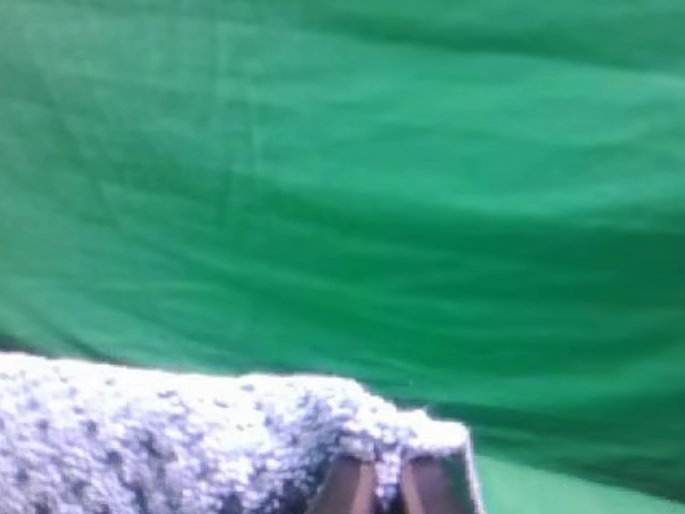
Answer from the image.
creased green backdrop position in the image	(x=400, y=164)
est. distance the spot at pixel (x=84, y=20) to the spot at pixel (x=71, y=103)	7.5 cm
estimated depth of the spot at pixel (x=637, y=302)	61.6 cm
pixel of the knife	can't see any knife
